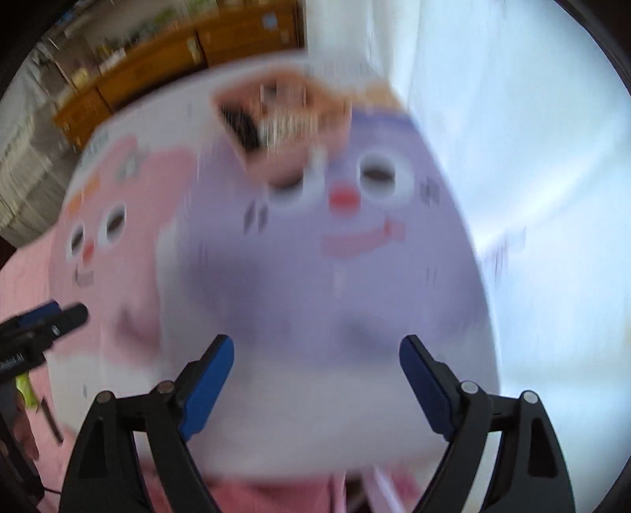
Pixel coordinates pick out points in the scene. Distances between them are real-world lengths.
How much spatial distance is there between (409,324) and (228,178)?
245mm

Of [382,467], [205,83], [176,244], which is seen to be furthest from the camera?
[205,83]

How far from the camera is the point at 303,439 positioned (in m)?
0.18

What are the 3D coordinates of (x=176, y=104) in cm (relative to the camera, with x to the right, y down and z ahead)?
(-26.1, -31.0, 30.9)

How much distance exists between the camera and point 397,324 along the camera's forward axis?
0.20 meters

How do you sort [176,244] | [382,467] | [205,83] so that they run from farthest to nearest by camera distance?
[205,83]
[176,244]
[382,467]

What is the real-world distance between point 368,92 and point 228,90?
0.21m

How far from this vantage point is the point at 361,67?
31.4 centimetres

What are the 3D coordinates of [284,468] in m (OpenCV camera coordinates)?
(-0.030, 0.183, 0.169)

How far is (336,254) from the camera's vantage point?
220 mm

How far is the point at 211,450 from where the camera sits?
17.3 cm

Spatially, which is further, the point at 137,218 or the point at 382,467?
the point at 137,218

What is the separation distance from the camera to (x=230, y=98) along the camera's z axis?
259mm

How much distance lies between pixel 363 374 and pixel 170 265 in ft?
0.72

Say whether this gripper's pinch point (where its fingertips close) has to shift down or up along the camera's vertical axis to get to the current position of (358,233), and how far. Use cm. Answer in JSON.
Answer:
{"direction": "up", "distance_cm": 7.3}

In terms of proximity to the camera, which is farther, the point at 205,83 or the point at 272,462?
the point at 205,83

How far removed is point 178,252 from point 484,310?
1.066 ft

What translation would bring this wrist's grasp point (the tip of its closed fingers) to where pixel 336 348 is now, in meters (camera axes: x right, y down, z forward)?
(0.016, 0.029, 0.069)

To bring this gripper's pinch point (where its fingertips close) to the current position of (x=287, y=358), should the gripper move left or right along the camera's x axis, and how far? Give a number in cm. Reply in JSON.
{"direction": "left", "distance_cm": 2.6}

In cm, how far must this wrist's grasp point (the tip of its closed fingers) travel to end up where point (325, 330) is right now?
7.5

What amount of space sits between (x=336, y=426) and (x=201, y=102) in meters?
0.49

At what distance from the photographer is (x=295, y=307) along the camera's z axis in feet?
0.68

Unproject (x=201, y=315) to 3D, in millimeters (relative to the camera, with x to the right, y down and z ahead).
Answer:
(-109, 42, 208)

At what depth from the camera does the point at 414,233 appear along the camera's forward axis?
22.4cm

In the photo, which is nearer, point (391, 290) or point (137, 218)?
point (391, 290)

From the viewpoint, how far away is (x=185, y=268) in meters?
0.22

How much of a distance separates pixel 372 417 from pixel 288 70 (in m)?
0.43
